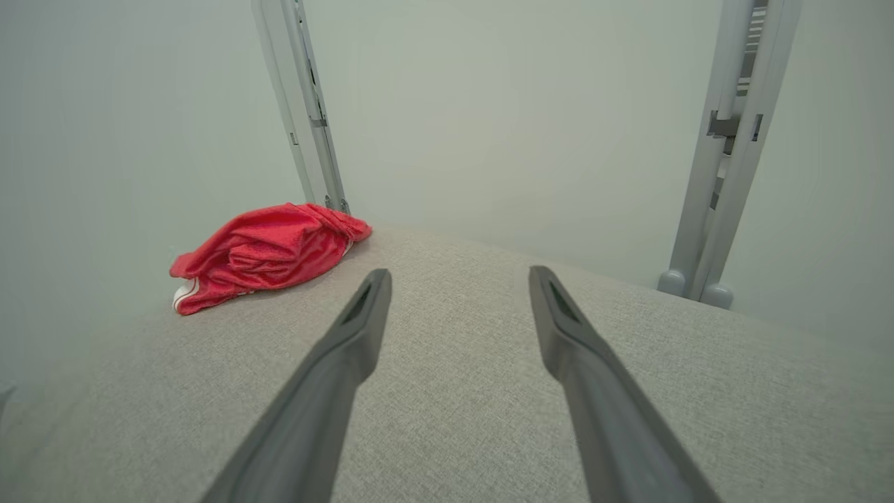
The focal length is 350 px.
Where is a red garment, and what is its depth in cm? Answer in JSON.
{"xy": [283, 242], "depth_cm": 35.9}
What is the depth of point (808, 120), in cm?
40.3
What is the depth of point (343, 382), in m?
0.077
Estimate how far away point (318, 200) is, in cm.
115.7
